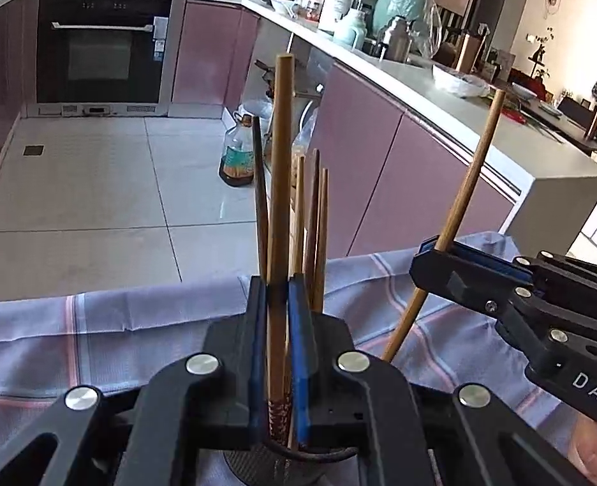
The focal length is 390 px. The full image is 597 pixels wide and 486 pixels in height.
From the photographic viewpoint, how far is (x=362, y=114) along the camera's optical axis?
1.145 metres

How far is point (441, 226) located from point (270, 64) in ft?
4.432

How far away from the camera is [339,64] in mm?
1226

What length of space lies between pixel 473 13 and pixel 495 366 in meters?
4.219

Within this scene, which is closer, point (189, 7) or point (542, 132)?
point (542, 132)

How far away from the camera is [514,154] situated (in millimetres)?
764

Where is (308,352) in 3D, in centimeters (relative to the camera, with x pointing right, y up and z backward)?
(0.3, -2.6, -9.0)

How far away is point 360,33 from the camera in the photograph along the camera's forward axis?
1365 mm

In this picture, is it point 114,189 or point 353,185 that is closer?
point 353,185

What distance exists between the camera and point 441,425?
7.4cm

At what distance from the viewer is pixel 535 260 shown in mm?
182

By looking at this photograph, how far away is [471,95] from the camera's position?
3.400ft

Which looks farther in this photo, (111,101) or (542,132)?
(111,101)

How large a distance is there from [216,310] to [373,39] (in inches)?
54.88

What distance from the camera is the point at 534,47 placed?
376.0 centimetres

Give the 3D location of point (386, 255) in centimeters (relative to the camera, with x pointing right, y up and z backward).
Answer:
(11.3, -1.8, -50.0)

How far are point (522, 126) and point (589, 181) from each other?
0.954 feet

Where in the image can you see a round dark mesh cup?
(272,473)
